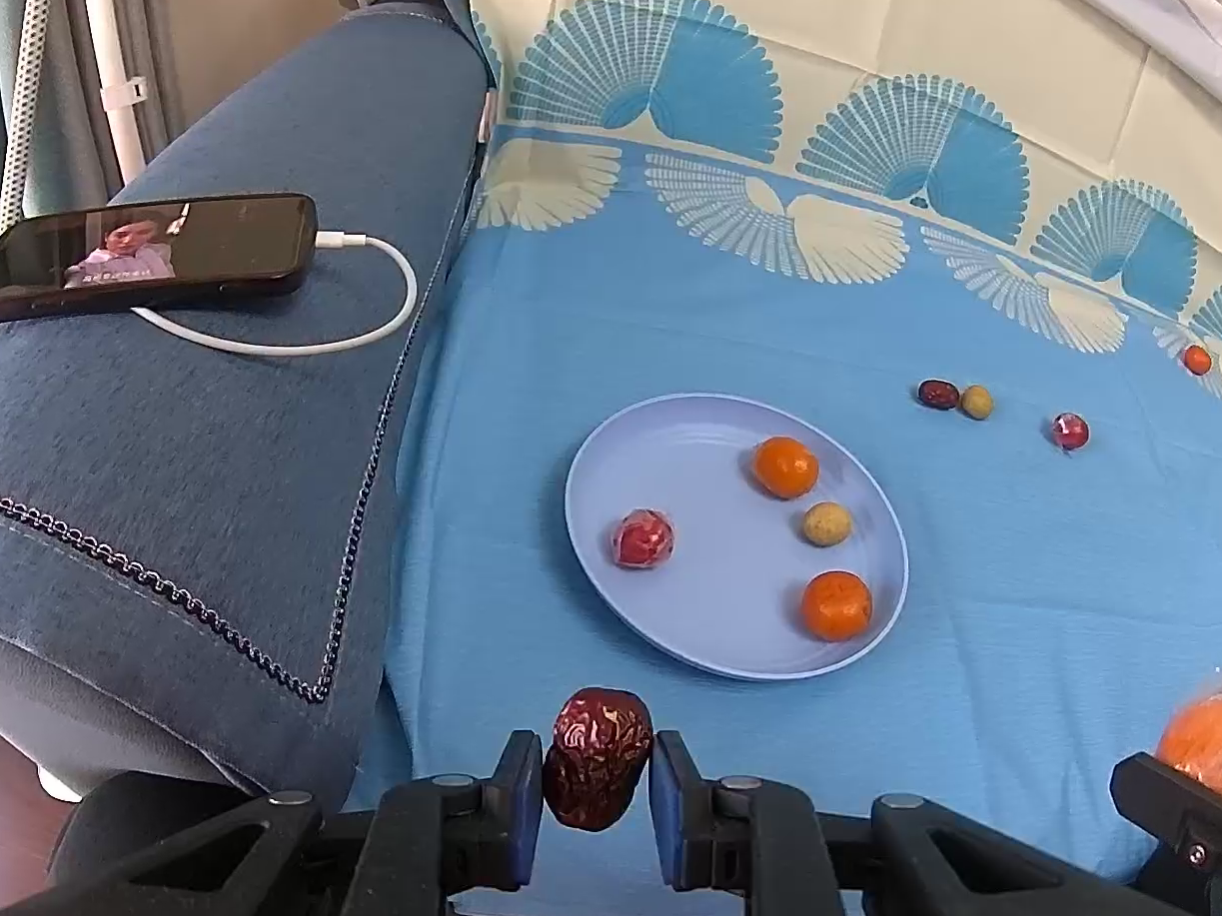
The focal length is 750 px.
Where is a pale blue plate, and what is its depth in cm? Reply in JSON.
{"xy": [721, 606], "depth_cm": 39.5}
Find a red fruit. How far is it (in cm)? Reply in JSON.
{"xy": [644, 538], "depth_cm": 38.7}
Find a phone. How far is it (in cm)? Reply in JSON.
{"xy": [228, 246], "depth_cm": 26.5}
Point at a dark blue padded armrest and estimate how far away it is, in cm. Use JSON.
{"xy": [133, 538], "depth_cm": 20.8}
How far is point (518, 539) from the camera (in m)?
0.399
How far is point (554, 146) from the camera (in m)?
0.629
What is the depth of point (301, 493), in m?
0.281
